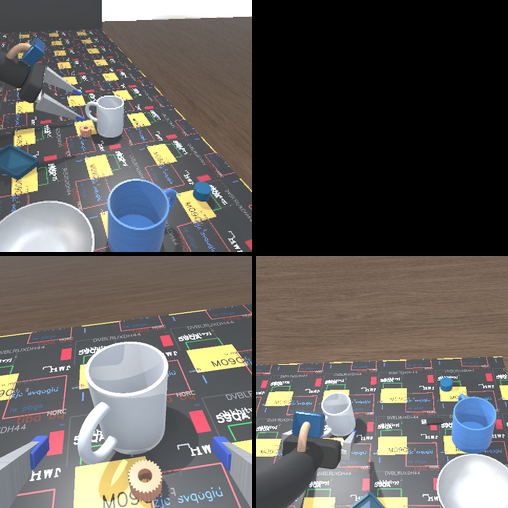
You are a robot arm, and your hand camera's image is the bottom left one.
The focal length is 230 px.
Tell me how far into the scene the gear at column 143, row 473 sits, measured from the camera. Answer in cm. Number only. 20.1
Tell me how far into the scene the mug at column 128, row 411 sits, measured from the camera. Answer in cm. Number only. 18.0
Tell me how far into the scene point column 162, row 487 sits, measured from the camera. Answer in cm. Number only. 20.2
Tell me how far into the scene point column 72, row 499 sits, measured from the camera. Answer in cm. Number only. 20.2
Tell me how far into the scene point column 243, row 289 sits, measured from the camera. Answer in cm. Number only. 195.7
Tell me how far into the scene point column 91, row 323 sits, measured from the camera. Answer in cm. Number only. 177.3
